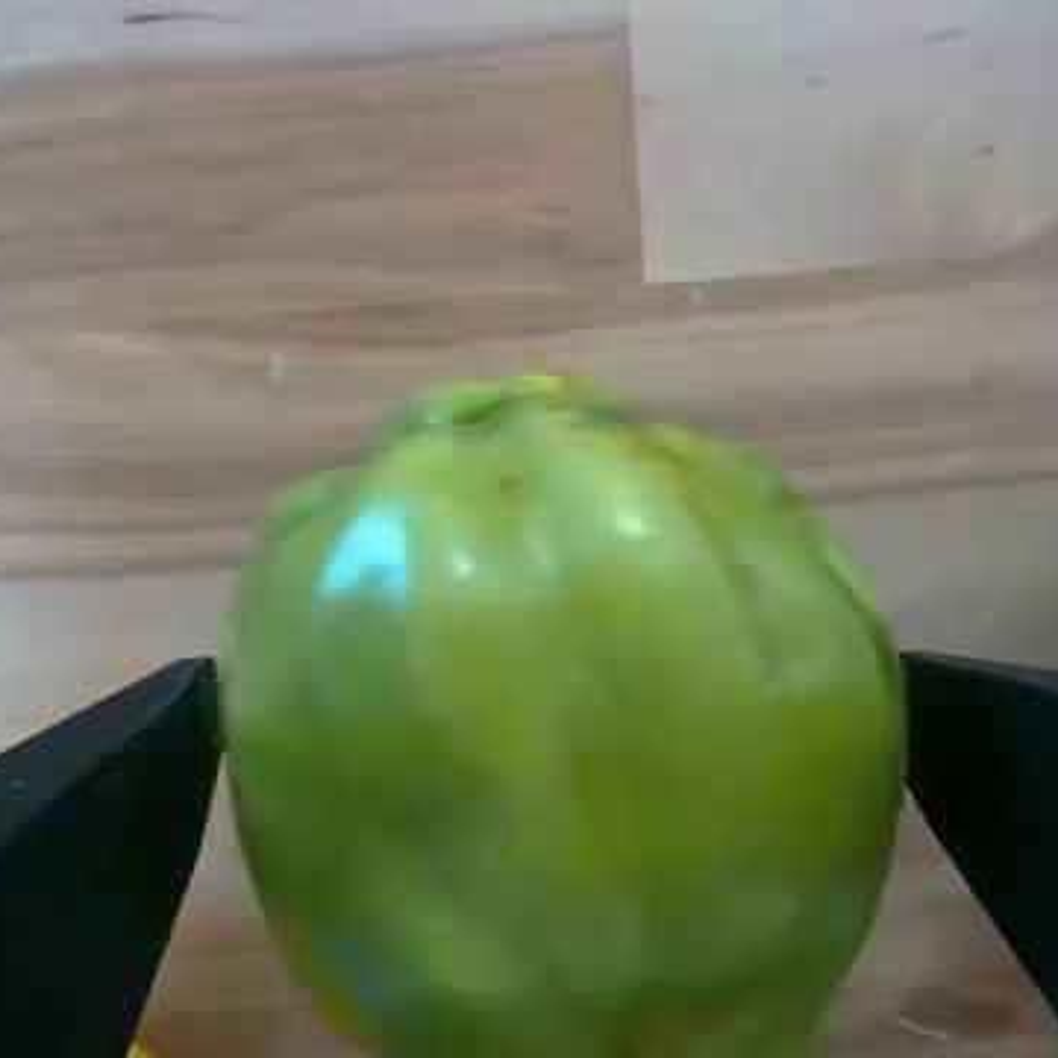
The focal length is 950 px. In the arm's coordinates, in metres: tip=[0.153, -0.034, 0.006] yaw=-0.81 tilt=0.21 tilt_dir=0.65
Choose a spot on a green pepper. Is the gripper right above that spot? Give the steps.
Green pepper: pixel (562, 747)
Going straight down, the gripper lands at: (564, 693)
Offset right in the image ~ -0.004 m
Offset up in the image ~ 0.005 m (measured in the arm's xy plane; from this camera angle, the point appears below the landing spot)
Image right, in the arm's axes = (cos(yaw), sin(yaw)) = (cos(-0.81), sin(-0.81)) = (0.689, -0.724)
Image up, in the arm's axes = (-sin(yaw), cos(yaw)) = (0.724, 0.689)
Move = offset right * image right + offset up * image up = -0.004 * (0.689, -0.724) + 0.005 * (0.724, 0.689) = (0.001, 0.006) m
New position = tip + move = (0.153, -0.034) + (0.001, 0.006) = (0.154, -0.028) m
Distance to move = sqrt(0.001**2 + 0.006**2) = 0.006 m
Lined up (within 0.02 m)? 0.006 < 0.02, so yes
